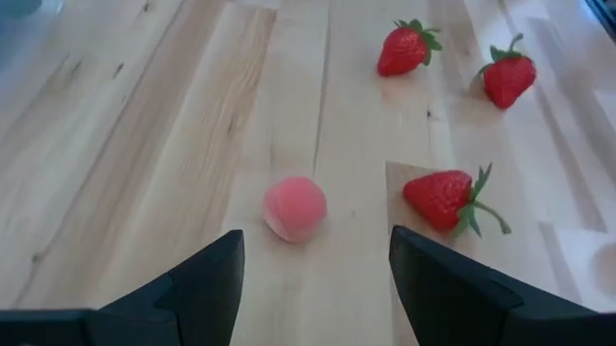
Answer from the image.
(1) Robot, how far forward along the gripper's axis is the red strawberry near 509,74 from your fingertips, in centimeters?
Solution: I'd say 15.1 centimeters.
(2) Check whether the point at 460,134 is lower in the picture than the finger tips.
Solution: No.
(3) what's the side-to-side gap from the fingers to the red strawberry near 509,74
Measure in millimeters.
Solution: Roughly 147 millimeters to the right.
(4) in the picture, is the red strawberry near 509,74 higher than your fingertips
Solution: Yes.
